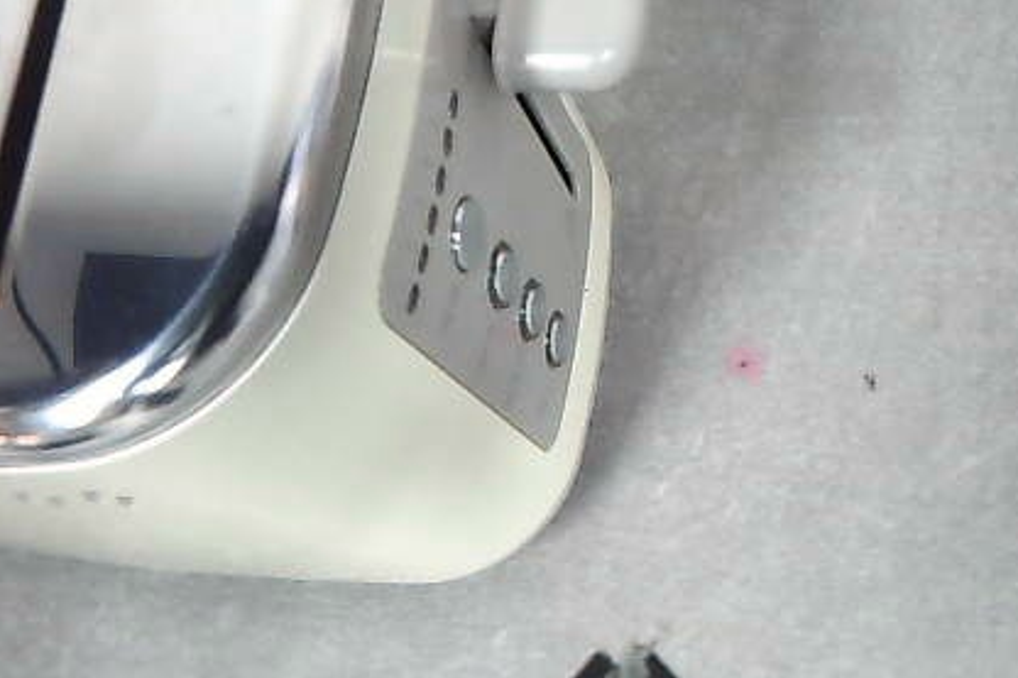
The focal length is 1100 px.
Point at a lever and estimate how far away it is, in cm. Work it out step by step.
Position in the image: (571, 15)
Edge pixels: (495, 18), (644, 18)
Size in pixels = 644 - 495 = 149 px
True size ≈ 2.9 cm
Depth = focal length · true size / size in pixels = 1100 · 2.9 / 149 = 21.4 cm
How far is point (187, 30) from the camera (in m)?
0.167
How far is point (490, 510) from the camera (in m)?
0.276
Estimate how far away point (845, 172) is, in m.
0.337
